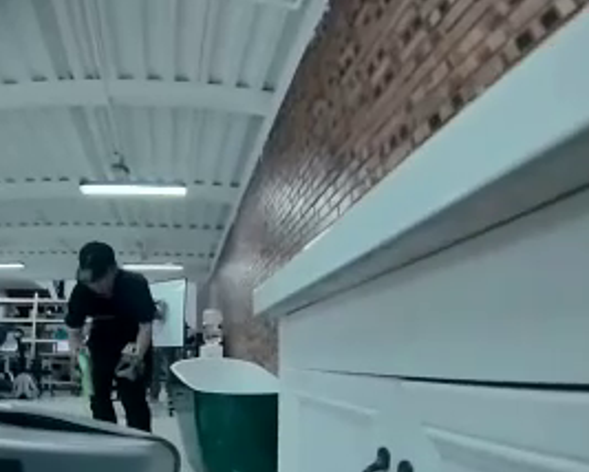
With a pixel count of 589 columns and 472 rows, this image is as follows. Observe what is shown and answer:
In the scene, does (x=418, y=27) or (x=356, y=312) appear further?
(x=418, y=27)

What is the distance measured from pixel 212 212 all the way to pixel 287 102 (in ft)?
7.765

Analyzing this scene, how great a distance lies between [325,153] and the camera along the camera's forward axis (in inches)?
66.63

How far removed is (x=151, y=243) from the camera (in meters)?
4.260

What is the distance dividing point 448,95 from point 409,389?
2.955ft

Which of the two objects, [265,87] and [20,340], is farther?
[20,340]

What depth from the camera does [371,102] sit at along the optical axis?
51.51 inches

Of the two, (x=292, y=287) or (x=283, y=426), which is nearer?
(x=292, y=287)

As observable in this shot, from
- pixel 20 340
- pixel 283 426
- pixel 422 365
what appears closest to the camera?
pixel 422 365

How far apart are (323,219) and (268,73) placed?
1.707 m

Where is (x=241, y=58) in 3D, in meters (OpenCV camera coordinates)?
(-0.377, -1.412, 2.572)

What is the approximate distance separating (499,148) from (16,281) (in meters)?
5.423

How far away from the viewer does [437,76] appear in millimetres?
953

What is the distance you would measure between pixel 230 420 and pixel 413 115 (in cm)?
150.4

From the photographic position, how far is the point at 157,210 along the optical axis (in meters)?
4.141

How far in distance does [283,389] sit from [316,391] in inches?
5.47

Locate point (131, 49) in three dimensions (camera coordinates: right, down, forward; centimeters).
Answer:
(-117.5, -148.3, 231.1)

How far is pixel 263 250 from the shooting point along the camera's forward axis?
8.757 feet

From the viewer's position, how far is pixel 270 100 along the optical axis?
2.946m

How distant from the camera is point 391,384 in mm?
269

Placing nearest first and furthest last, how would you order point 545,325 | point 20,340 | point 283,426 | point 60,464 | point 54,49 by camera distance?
point 60,464 < point 545,325 < point 283,426 < point 54,49 < point 20,340

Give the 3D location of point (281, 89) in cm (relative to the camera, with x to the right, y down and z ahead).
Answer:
(-8.0, -111.2, 253.3)

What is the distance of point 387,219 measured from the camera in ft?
0.783
